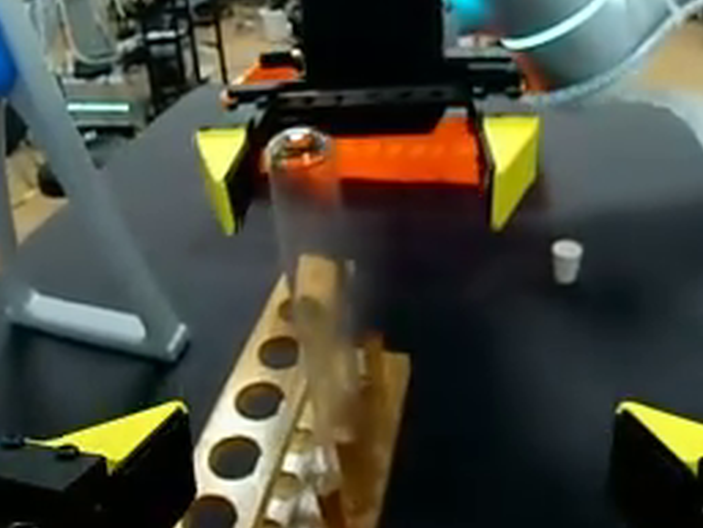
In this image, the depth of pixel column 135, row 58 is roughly 264.4 centimeters.
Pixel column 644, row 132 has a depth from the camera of 61.7 centimeters.
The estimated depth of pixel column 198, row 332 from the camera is 40.6 centimeters.
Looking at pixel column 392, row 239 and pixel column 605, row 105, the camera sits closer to pixel column 392, row 239.
